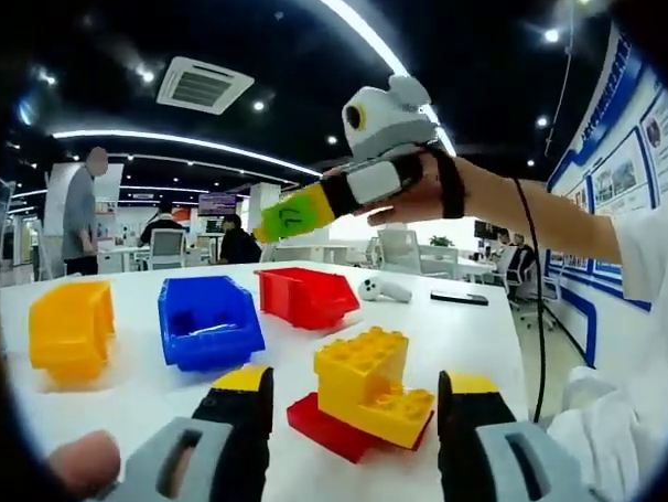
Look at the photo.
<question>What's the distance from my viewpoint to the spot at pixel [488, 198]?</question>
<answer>In this image, the depth of the spot at pixel [488, 198] is roughly 19 centimeters.</answer>
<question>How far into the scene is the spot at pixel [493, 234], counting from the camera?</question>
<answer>By my estimate, the spot at pixel [493, 234] is 354 centimeters from the camera.</answer>
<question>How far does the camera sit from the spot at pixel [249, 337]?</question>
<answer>The range from the camera to the spot at pixel [249, 337] is 22 centimeters.</answer>
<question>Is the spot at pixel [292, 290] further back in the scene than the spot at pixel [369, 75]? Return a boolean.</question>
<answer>false</answer>
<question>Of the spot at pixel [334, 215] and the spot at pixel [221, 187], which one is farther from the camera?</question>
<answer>Comparing the spot at pixel [334, 215] and the spot at pixel [221, 187], the more distant object is the spot at pixel [221, 187].</answer>
